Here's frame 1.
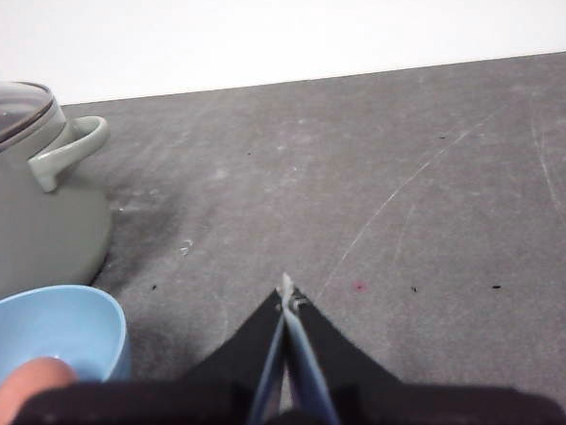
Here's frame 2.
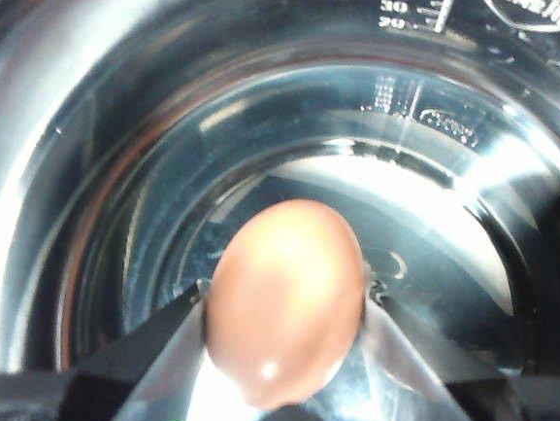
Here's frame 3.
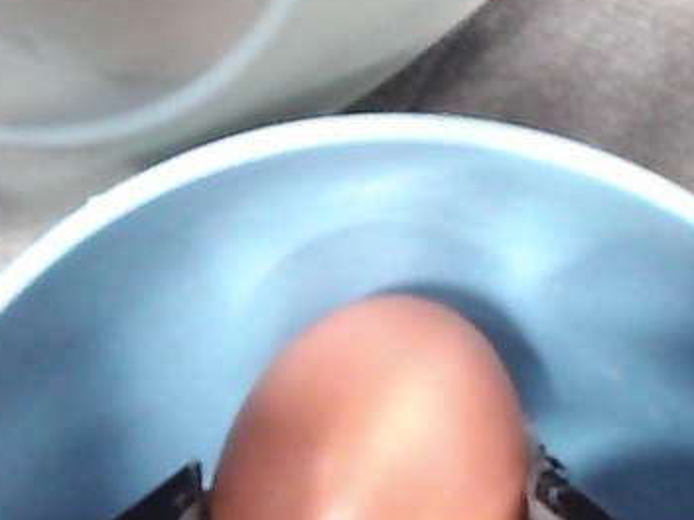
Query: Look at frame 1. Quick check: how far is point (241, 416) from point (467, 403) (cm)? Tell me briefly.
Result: The distance is about 3.2 centimeters.
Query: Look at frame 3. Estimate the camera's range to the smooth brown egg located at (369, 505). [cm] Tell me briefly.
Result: Roughly 10.6 centimeters from the viewpoint.
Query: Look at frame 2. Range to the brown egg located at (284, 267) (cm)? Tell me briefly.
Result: About 11.2 centimeters.
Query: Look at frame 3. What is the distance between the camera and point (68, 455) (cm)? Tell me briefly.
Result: 11.3 centimeters.
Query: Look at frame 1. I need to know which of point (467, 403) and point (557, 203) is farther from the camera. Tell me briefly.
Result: Point (557, 203) sits farther back.
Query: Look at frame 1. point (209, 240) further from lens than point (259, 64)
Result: no
